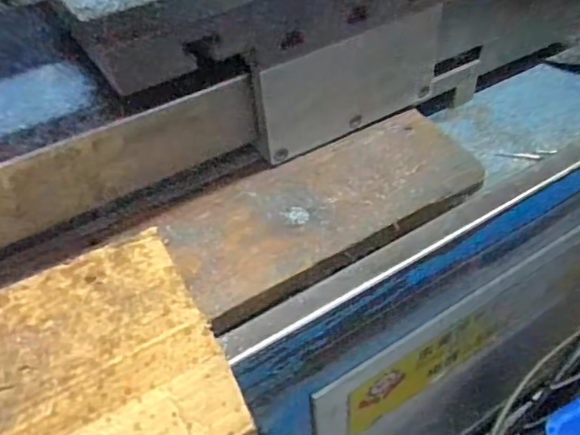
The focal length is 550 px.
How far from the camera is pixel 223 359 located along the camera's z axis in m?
0.36

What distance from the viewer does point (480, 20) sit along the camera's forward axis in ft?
1.80

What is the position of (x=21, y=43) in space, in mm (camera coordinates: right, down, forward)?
(-223, -145, 473)

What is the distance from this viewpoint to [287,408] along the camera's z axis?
0.45 meters

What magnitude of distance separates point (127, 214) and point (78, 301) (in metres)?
0.09

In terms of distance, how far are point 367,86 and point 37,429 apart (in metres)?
0.36

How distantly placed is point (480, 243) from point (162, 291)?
0.26 meters

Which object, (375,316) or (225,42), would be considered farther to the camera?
(375,316)

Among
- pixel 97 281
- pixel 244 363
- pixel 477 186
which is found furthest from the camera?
pixel 477 186

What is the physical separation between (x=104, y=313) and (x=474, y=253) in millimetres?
299

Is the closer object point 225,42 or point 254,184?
point 225,42

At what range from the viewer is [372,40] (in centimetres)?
45.5

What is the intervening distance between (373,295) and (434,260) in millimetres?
62

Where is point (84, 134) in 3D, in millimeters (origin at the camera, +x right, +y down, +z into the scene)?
(-143, -58, 394)

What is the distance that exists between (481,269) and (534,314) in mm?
229

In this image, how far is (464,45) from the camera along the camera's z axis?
557 mm

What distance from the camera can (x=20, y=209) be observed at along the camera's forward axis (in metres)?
0.40

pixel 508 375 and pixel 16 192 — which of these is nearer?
pixel 16 192

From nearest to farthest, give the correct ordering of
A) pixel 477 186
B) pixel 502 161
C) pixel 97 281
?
pixel 97 281, pixel 477 186, pixel 502 161

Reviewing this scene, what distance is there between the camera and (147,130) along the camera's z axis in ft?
1.37

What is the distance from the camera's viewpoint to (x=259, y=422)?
0.44 meters

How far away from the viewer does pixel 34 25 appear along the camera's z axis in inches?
19.29

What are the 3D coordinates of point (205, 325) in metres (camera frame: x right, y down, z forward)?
(-0.057, 0.073, 0.377)
